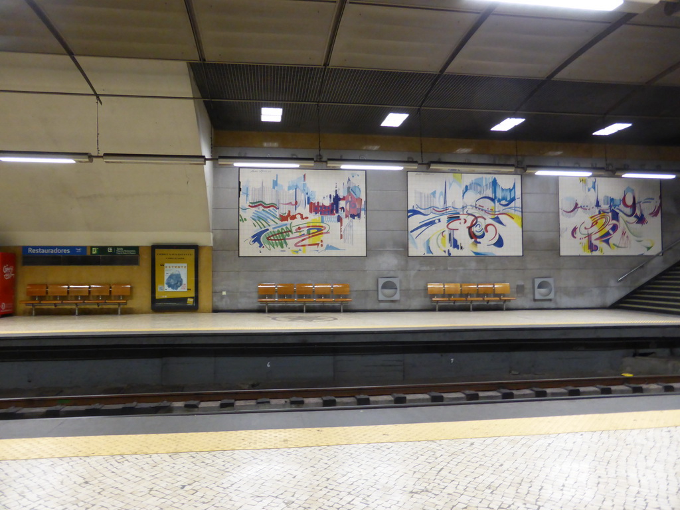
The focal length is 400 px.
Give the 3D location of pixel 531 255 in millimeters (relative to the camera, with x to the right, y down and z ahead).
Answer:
(5181, 9, 10734)

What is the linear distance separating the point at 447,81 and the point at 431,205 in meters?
3.79

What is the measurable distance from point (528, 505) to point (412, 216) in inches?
336

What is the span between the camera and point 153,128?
7.98 meters

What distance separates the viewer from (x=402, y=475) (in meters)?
2.56

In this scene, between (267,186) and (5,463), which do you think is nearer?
(5,463)

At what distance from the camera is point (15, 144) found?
8.00 m

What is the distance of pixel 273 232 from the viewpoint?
9.95 m

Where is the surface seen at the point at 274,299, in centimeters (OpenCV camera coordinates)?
(-159, 107, 963)

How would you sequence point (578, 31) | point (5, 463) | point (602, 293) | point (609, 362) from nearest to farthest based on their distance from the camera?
point (5, 463), point (578, 31), point (609, 362), point (602, 293)

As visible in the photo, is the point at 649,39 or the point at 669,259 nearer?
the point at 649,39

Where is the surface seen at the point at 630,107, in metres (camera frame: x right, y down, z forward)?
(6.27, -3.17, 8.56)

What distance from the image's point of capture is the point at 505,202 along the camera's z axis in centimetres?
1074

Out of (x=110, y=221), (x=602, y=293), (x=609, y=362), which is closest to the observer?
(x=609, y=362)

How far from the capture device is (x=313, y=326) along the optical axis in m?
7.14

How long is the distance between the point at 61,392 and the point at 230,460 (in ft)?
17.1

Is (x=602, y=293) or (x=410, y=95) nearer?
(x=410, y=95)

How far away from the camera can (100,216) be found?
30.0 ft

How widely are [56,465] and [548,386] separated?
240 inches

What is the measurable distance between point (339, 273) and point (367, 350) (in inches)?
132

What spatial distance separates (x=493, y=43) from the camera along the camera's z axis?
19.5ft

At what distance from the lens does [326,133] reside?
1022cm

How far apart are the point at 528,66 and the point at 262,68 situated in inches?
175
